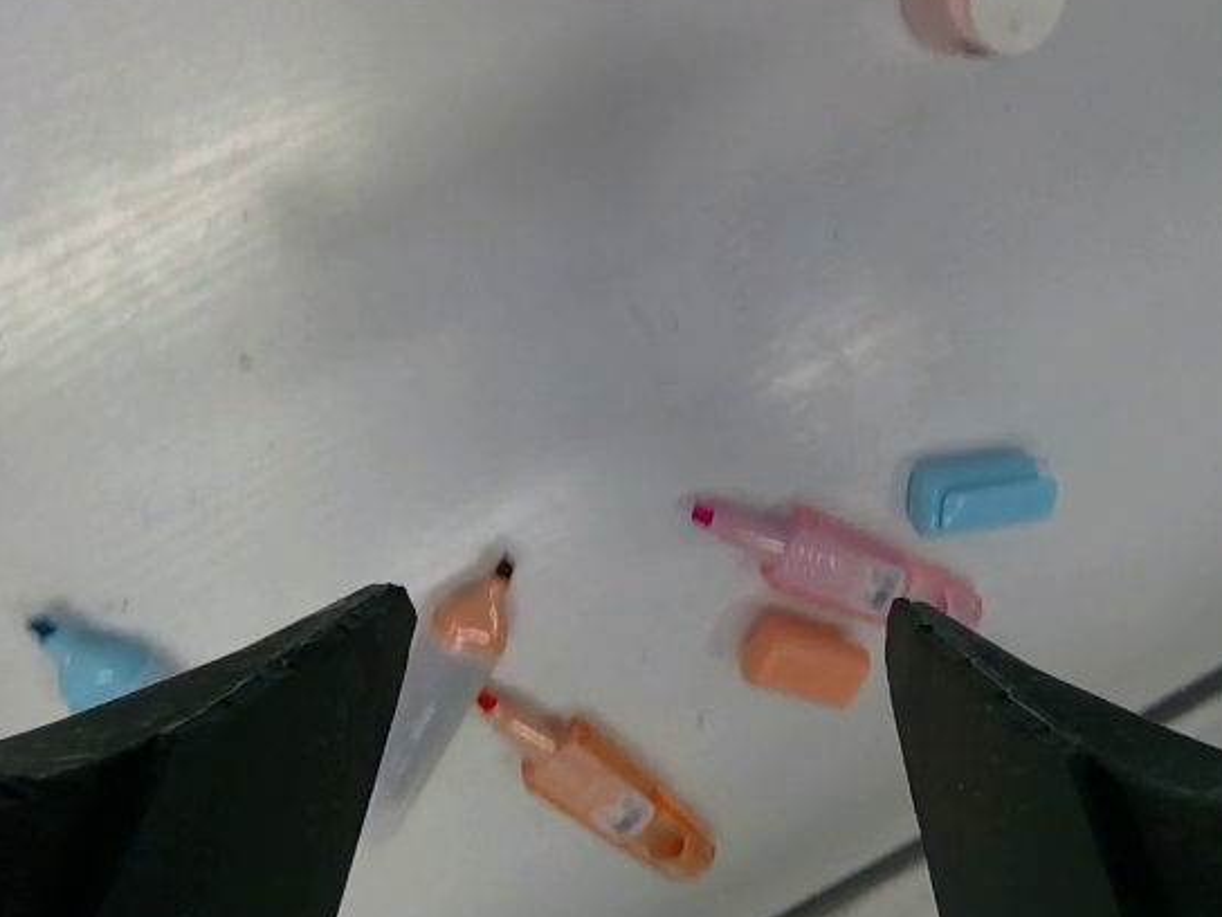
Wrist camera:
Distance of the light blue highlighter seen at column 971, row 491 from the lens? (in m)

0.274

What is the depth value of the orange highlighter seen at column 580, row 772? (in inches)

11.1

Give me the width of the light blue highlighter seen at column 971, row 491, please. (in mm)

24

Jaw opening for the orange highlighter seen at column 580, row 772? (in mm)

27

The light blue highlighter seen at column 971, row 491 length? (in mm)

47

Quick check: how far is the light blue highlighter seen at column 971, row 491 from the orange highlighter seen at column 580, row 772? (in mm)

152

